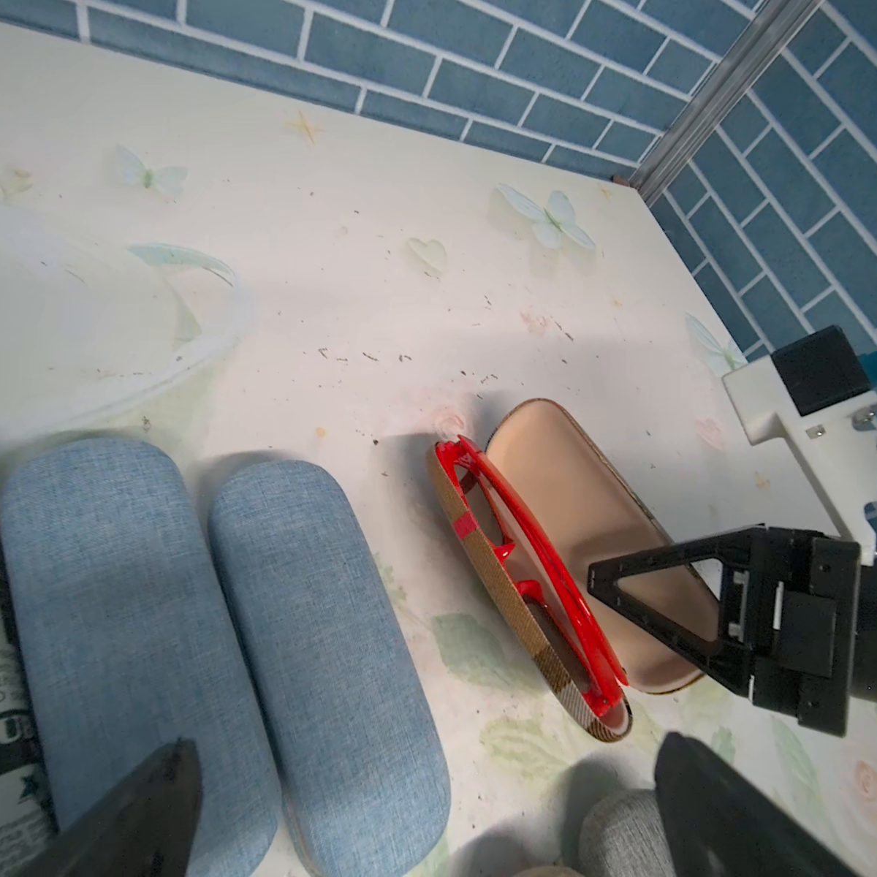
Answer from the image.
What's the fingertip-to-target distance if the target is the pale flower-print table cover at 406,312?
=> roughly 292 mm
